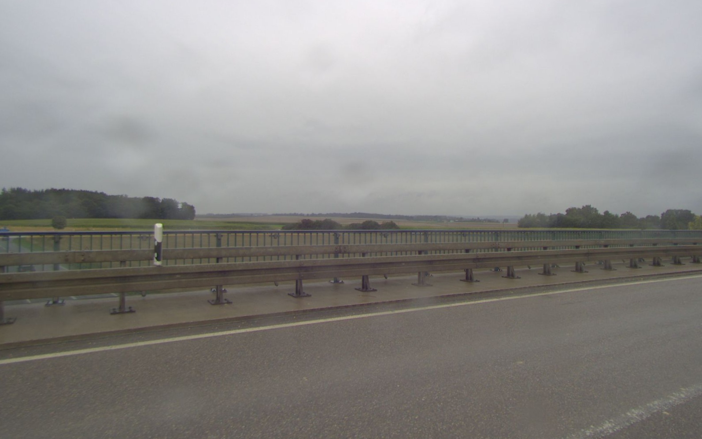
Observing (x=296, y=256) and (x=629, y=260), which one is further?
(x=629, y=260)

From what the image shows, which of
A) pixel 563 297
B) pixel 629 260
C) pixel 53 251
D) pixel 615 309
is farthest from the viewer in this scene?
pixel 629 260

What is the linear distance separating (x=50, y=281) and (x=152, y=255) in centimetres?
120

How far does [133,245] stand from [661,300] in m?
8.84

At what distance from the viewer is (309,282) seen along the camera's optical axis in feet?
25.5

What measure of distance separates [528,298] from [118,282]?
6.36m

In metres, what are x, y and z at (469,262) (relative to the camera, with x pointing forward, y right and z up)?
(9.00, 2.43, -0.85)

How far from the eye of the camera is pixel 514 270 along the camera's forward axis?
10.4 metres

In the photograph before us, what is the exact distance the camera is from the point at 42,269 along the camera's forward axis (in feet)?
16.9

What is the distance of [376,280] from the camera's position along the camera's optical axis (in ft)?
27.4

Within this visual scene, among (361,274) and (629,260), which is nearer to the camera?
(361,274)

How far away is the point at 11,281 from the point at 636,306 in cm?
873

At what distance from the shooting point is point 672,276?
405 inches

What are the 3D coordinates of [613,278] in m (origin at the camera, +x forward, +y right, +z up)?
(9.91, 5.89, -1.26)

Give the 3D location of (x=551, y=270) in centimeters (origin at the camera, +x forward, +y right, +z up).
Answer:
(1046, 476, -117)

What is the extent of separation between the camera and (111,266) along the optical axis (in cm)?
555

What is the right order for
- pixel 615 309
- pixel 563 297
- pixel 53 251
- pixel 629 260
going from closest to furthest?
1. pixel 53 251
2. pixel 615 309
3. pixel 563 297
4. pixel 629 260

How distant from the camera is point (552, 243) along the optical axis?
12.4 meters

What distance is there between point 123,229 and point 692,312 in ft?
29.0

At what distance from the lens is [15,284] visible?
16.4 ft

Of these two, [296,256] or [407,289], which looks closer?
[296,256]

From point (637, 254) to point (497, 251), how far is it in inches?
324

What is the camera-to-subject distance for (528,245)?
11.8m
